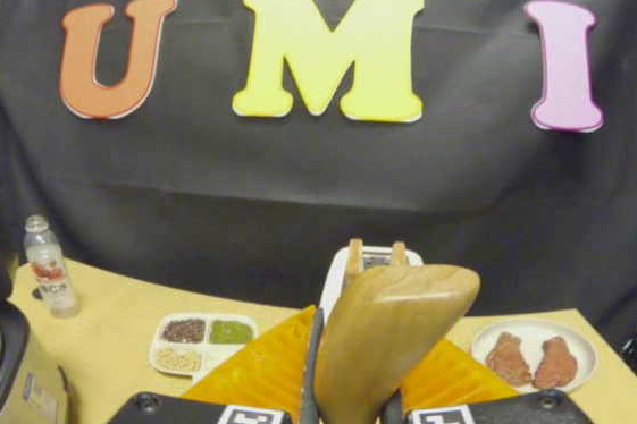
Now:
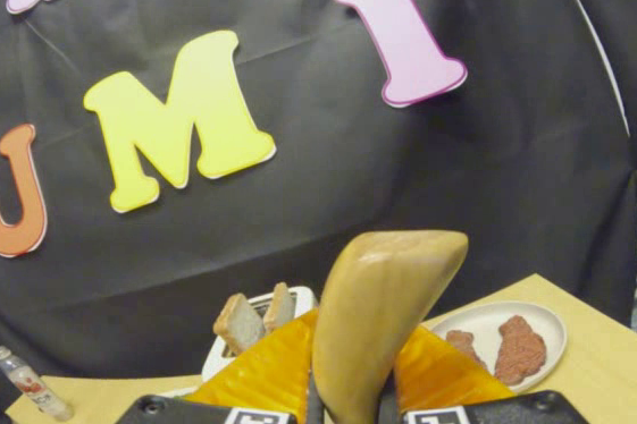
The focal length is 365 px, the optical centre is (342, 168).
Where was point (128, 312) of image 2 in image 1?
[190, 214]
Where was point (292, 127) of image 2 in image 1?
[442, 103]
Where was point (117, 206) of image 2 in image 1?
[238, 107]
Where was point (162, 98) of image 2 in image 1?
[331, 25]
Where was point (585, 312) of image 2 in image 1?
[608, 353]
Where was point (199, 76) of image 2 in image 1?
[374, 20]
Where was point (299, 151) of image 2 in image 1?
[439, 126]
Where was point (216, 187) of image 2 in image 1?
[348, 127]
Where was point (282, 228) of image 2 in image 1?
[391, 189]
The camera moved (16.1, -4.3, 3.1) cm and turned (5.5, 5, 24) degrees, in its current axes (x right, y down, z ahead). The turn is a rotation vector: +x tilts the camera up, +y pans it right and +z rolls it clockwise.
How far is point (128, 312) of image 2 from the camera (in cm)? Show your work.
Match in image 1: (190, 214)
Lens distortion: too large to triangulate
Depth: about 59.8 cm
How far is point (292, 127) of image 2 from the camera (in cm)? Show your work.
Match in image 1: (442, 103)
Lens distortion: too large to triangulate
Depth: about 63.4 cm
